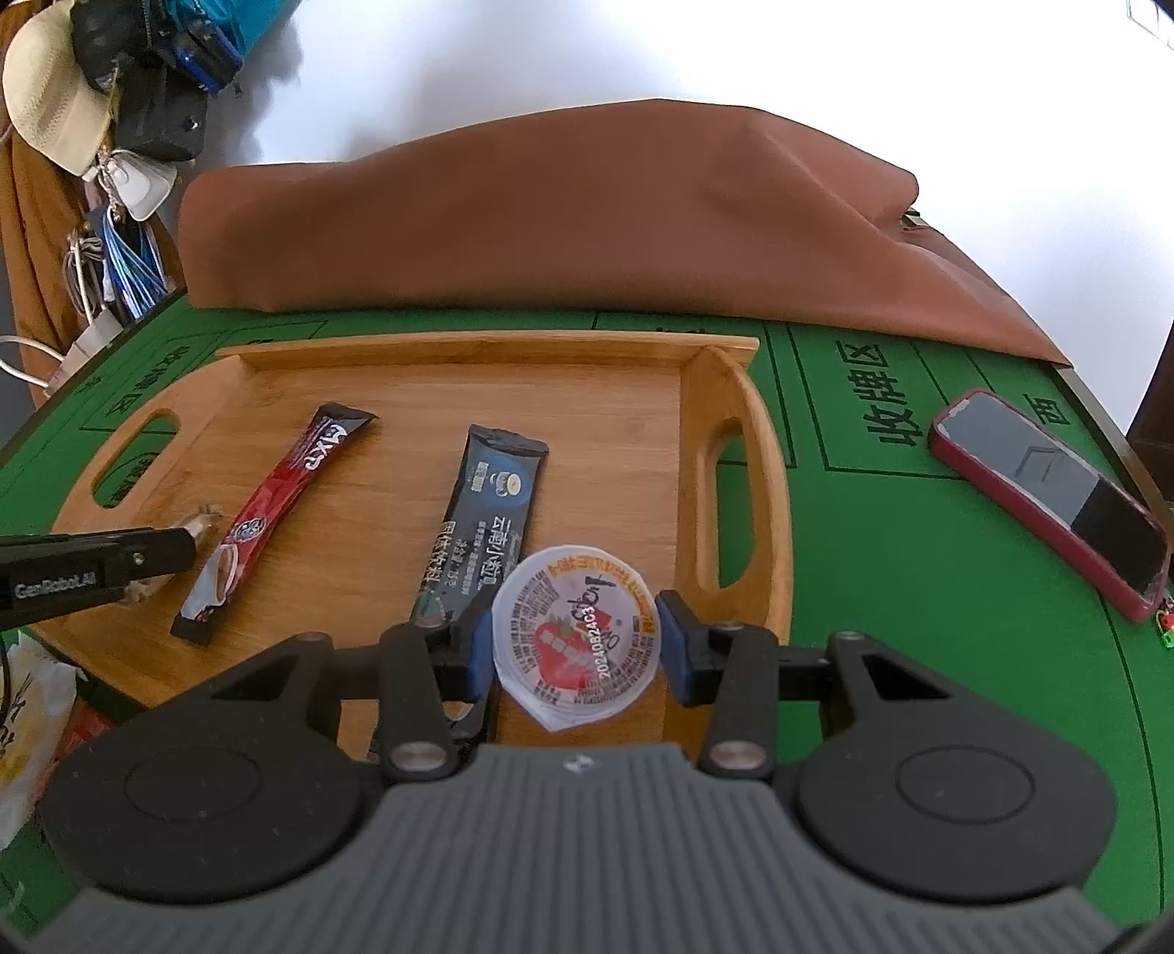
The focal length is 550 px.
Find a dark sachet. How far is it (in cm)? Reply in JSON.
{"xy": [485, 528], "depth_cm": 20.0}
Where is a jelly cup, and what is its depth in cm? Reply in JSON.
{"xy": [574, 633], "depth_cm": 12.3}
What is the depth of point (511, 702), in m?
0.159
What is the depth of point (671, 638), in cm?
11.2
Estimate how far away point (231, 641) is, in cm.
18.0
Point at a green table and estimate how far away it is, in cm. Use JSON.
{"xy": [881, 558], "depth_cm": 20.4}
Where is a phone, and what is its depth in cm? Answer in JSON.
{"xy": [1050, 492], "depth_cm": 20.1}
